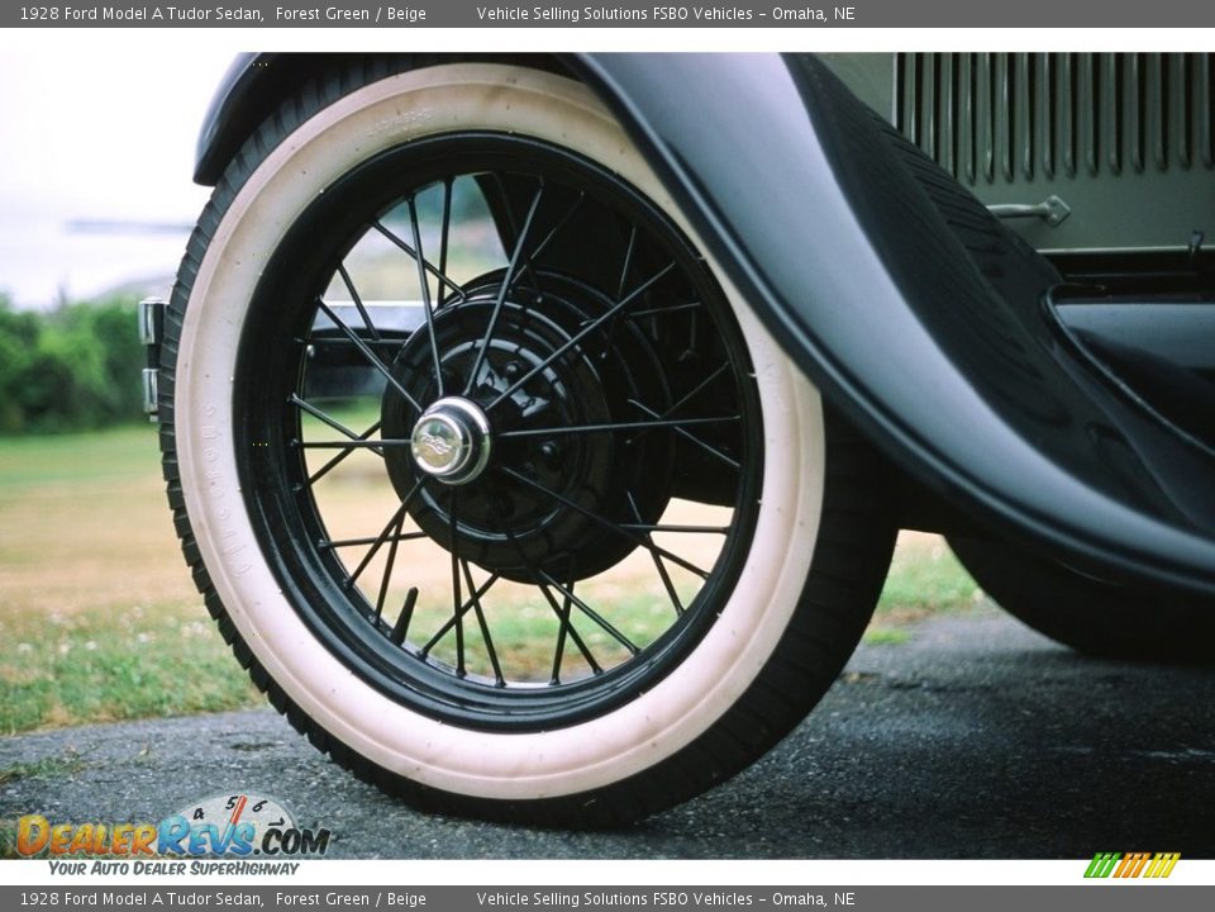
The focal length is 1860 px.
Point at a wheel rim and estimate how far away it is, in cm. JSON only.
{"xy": [498, 432], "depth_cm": 173.1}
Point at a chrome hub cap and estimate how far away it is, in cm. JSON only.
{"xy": [452, 441], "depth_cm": 170.5}
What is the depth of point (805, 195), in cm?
150.7
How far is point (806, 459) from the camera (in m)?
1.568
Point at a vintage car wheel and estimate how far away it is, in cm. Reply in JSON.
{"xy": [501, 455], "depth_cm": 174.6}
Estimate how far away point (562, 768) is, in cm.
165.6
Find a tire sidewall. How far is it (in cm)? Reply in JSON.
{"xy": [256, 576], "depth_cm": 177.3}
